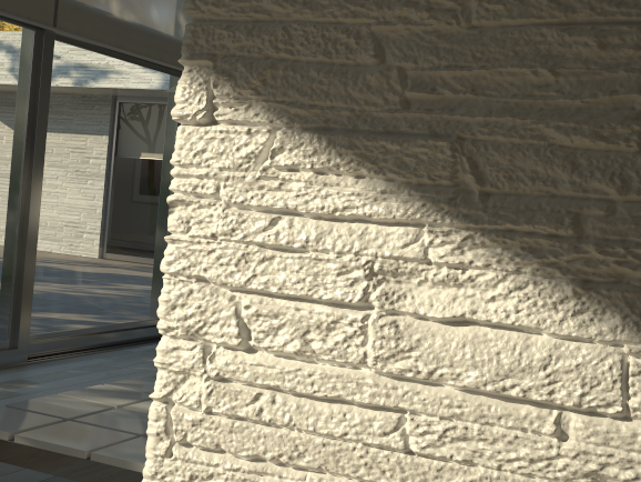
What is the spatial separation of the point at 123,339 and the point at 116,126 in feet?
5.13

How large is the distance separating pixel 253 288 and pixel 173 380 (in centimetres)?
15

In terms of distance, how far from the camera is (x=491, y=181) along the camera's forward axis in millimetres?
998

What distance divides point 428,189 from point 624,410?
0.28 metres

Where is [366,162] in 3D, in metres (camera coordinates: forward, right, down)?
(1.04, 0.05, -0.08)

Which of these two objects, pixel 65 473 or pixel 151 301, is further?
pixel 151 301

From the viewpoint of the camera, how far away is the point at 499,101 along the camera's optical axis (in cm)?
100

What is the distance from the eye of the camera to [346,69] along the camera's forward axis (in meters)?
1.06

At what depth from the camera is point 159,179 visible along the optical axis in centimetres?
750

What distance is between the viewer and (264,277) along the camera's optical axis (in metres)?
1.09

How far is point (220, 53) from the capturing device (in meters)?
1.12

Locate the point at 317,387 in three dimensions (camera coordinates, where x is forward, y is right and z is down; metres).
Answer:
(1.07, 0.00, 0.16)

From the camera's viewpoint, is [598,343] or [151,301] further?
[151,301]

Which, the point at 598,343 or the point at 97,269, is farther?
the point at 97,269

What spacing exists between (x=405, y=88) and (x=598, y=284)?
28cm

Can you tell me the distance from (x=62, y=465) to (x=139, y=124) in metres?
4.40

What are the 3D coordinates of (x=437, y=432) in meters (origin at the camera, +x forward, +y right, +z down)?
(1.01, 0.12, 0.19)

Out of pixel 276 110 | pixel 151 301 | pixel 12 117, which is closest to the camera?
pixel 276 110

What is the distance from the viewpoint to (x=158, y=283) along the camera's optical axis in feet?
25.0

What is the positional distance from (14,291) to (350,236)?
5.27m

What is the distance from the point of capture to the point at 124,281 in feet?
23.7

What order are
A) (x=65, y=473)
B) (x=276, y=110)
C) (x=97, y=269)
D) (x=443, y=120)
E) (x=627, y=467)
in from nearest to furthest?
(x=627, y=467)
(x=443, y=120)
(x=276, y=110)
(x=65, y=473)
(x=97, y=269)

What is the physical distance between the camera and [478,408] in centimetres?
100
